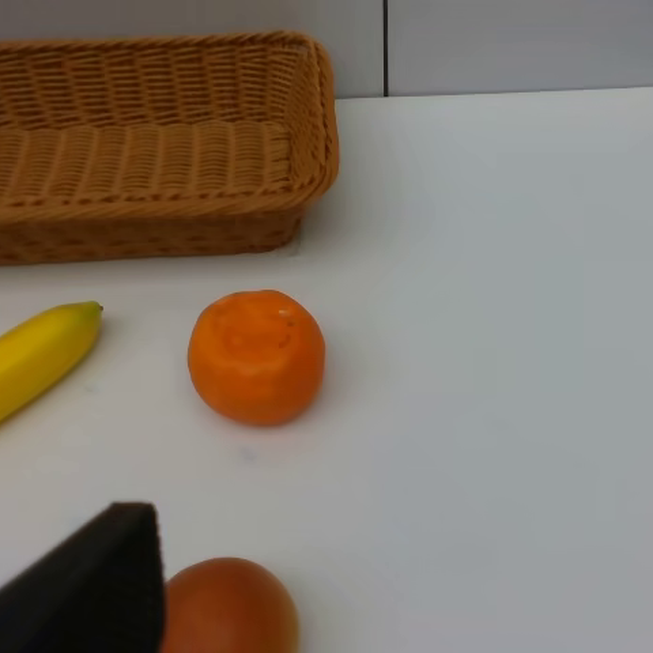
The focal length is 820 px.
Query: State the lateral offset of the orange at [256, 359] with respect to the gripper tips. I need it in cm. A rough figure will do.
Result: 8 cm left, roughly.
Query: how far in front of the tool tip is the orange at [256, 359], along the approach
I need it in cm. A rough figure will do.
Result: I'd say 28 cm.
